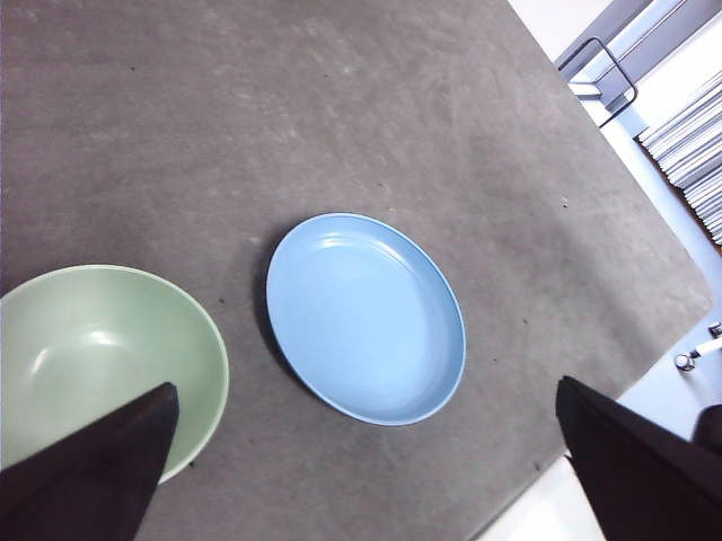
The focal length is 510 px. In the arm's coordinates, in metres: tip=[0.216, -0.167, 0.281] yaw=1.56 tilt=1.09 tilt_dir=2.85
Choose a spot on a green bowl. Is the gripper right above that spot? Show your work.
Green bowl: pixel (96, 349)
Spot straight below the gripper: below the image
Error right in the image ≈ -0.075 m
Error up in the image ≈ 0.116 m
Image right, in the arm's axes = (cos(yaw), sin(yaw)) = (cos(1.56), sin(1.56)) = (0.011, 1.000)
Image up, in the arm's axes = (-sin(yaw), cos(yaw)) = (-1.000, 0.011)
Move = error right * image right + error up * image up = -0.075 * (0.011, 1.000) + 0.116 * (-1.000, 0.011) = (-0.117, -0.074) m
Goal = tip + move = (0.216, -0.167) + (-0.117, -0.074) = (0.099, -0.241) m
Distance to move = sqrt((-0.117)^2 + (-0.074)^2) = 0.138 m
Lined up (within 0.02 m)? 0.138 >= 0.02, so no
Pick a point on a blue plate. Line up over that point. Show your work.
Blue plate: pixel (363, 318)
Spot straight below the gripper: below the image
Error right in the image ≈ 0.124 m
Error up in the image ≈ 0.200 m
Image right, in the arm's axes = (cos(yaw), sin(yaw)) = (cos(1.56), sin(1.56)) = (0.011, 1.000)
Image up, in the arm's axes = (-sin(yaw), cos(yaw)) = (-1.000, 0.011)
Move = error right * image right + error up * image up = 0.124 * (0.011, 1.000) + 0.200 * (-1.000, 0.011) = (-0.199, 0.126) m
Goal = tip + move = (0.216, -0.167) + (-0.199, 0.126) = (0.017, -0.041) m
Distance to move = sqrt((-0.199)^2 + 0.126^2) = 0.236 m
Lined up to begin with (within 0.02 m)? 0.236 >= 0.02, so no
